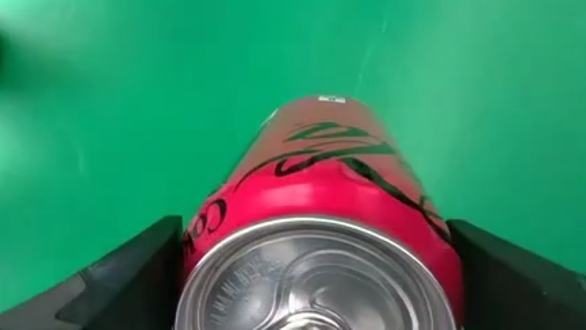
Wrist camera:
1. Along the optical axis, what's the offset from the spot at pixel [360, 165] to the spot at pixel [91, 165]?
8.1 inches farther.
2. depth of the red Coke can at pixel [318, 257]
Somewhere near 3.0 inches.
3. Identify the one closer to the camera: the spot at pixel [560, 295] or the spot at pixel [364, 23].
That's the spot at pixel [560, 295].
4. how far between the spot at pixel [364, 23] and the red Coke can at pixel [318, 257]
About 9.6 inches, straight-line.
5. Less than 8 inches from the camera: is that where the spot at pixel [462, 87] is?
no
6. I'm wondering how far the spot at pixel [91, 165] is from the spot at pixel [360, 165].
approx 10.1 inches
